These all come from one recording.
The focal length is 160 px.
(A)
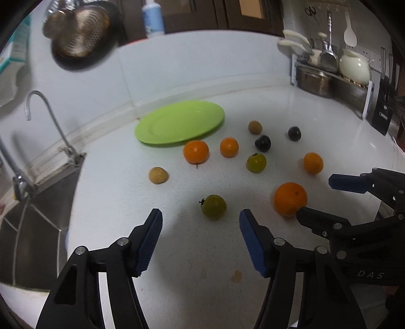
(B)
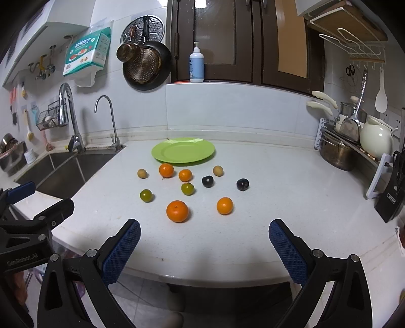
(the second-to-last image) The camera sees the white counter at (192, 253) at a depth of fifteen centimetres.
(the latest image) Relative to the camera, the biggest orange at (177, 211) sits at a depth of twenty-six centimetres.
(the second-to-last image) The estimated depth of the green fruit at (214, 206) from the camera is sixteen centimetres.
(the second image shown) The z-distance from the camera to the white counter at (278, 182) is thirty-nine centimetres.
